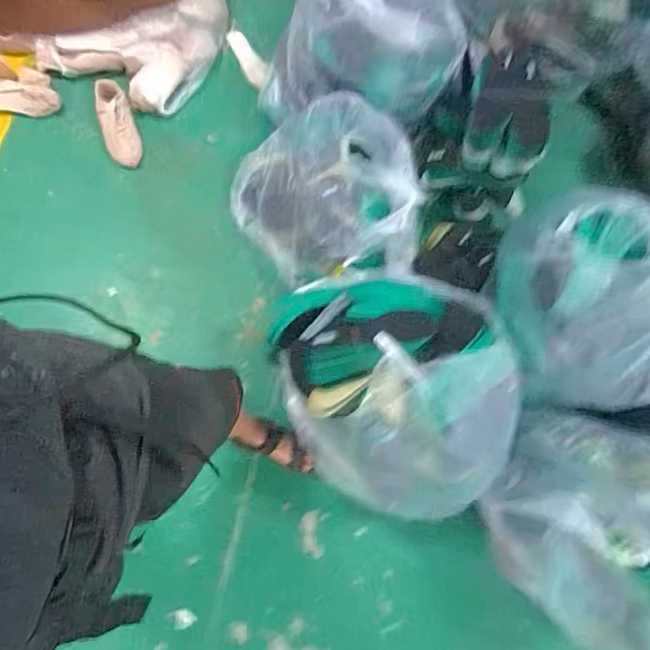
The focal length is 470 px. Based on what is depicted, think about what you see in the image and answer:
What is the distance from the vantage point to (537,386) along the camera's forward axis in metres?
1.147

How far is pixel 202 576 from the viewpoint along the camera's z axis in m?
1.114

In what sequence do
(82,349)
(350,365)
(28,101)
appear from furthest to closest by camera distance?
(28,101) > (350,365) > (82,349)

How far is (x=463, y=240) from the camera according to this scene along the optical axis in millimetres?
1378

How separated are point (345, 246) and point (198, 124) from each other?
25.57 inches

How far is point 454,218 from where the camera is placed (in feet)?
4.531

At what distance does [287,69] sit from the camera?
130.6 cm

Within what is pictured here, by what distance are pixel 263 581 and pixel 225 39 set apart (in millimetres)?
1558

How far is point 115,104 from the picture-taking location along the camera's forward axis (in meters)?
1.325

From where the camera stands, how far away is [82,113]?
1362 millimetres

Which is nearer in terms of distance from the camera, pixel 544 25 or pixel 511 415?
pixel 511 415

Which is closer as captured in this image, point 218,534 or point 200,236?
point 218,534

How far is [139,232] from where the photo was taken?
4.445ft

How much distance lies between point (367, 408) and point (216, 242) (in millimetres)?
740

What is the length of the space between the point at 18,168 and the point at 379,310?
3.929ft

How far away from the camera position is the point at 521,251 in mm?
1069

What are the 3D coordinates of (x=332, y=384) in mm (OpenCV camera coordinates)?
(8, 117, 932)

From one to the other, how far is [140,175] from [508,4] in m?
1.067

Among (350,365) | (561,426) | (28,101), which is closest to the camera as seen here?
(350,365)

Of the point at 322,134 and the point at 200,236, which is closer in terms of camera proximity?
the point at 322,134

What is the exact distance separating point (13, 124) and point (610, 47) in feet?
5.237

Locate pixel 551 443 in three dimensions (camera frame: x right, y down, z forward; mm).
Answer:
(483, 261, 1102)

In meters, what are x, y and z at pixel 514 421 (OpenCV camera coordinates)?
(0.355, 0.187, 0.962)
